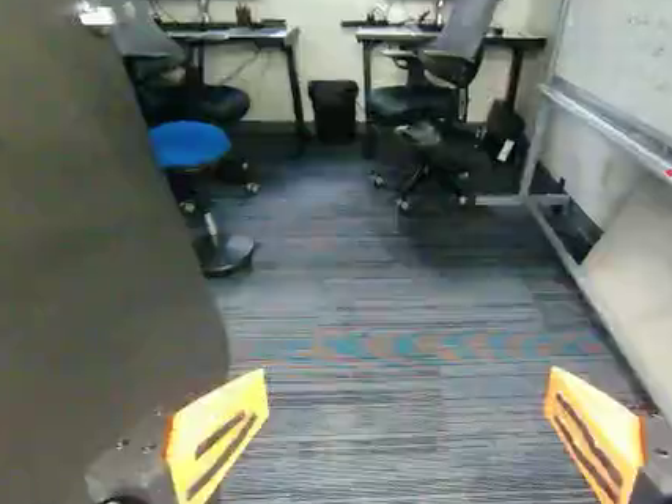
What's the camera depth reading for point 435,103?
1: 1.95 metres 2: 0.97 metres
1
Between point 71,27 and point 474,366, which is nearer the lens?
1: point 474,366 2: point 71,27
2
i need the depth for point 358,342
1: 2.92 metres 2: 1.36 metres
2
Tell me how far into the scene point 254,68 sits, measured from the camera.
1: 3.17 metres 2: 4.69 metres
1
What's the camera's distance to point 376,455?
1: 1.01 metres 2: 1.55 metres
1
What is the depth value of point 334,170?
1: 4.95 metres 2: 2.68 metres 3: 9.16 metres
2
